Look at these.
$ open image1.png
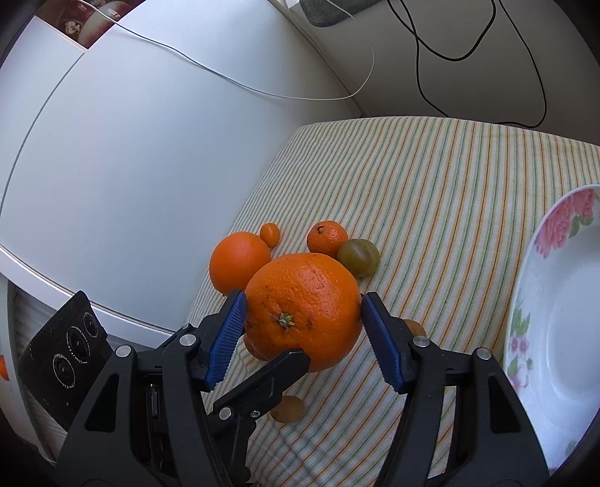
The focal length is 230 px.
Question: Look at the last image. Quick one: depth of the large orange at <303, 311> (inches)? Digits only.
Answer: 4.0

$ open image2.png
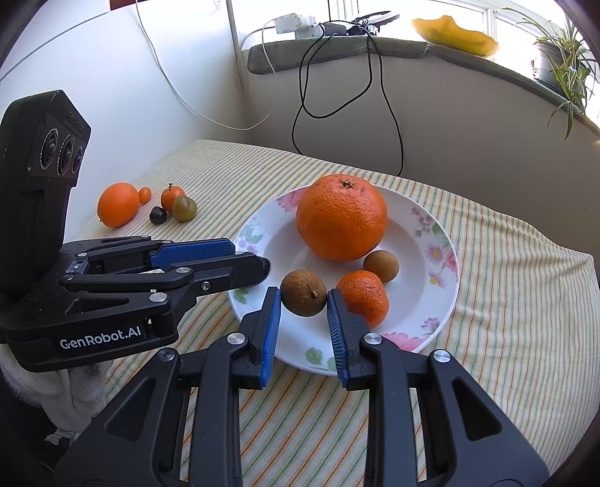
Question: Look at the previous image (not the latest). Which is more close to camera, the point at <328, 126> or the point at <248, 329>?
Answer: point at <248, 329>

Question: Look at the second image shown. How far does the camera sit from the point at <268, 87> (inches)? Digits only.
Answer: 18.8

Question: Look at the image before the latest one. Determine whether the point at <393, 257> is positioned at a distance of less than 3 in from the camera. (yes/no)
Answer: No

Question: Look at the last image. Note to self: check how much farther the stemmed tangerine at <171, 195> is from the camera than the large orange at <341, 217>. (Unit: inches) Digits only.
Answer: 4.5

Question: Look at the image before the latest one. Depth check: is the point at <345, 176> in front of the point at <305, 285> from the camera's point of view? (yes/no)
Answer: No

